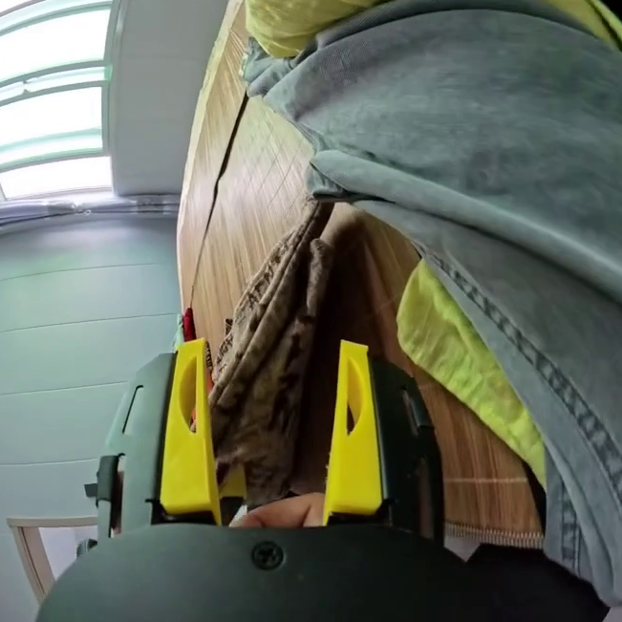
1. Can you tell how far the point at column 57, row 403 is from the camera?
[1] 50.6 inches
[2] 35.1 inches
1
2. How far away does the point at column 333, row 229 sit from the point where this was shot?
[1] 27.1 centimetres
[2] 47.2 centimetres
1
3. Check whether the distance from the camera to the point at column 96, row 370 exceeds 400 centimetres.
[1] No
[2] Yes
1
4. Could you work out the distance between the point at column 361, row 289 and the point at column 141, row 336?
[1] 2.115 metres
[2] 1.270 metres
1
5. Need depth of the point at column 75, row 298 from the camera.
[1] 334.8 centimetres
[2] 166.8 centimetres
2
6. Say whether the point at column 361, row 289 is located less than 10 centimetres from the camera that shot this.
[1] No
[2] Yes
1
